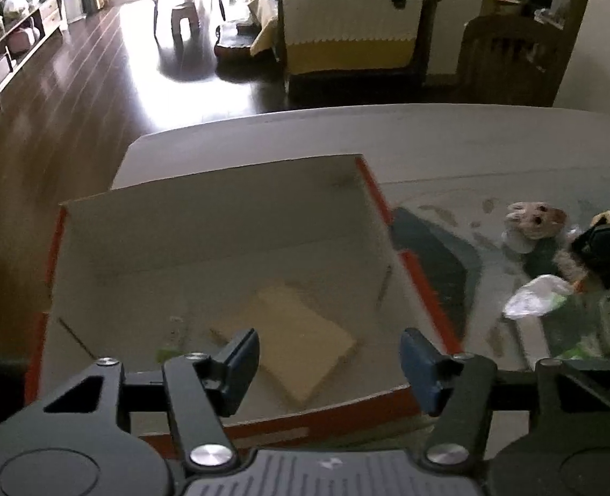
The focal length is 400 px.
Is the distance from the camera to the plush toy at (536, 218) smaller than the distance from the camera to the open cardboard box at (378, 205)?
No

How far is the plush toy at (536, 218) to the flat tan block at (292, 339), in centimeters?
Approximately 31 centimeters.

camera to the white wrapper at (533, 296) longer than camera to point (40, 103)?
No

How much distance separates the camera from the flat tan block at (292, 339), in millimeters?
The flat tan block at (292, 339) sits about 327 millimeters away.

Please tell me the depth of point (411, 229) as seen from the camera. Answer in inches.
It's 17 inches away.

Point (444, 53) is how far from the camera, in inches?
Estimated at 79 inches.

